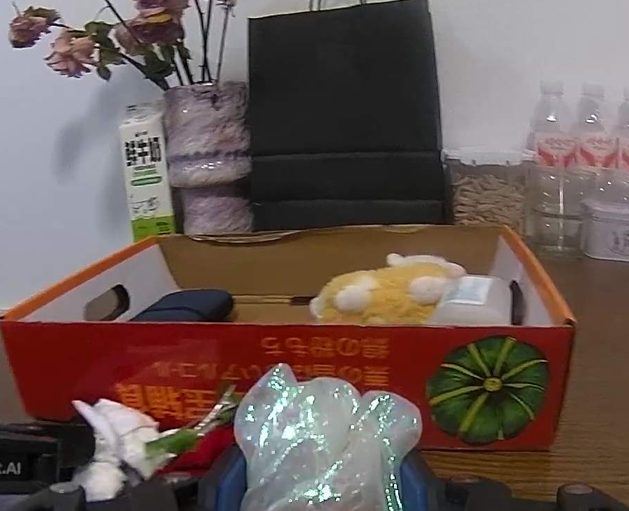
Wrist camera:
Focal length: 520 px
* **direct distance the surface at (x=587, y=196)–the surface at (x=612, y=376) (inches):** 15.0
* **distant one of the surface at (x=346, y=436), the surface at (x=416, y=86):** surface at (x=416, y=86)
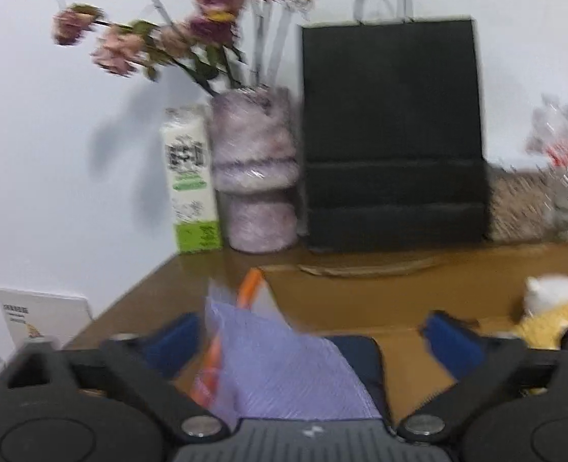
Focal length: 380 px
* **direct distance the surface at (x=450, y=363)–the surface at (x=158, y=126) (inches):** 27.0
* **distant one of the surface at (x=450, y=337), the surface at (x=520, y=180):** surface at (x=520, y=180)
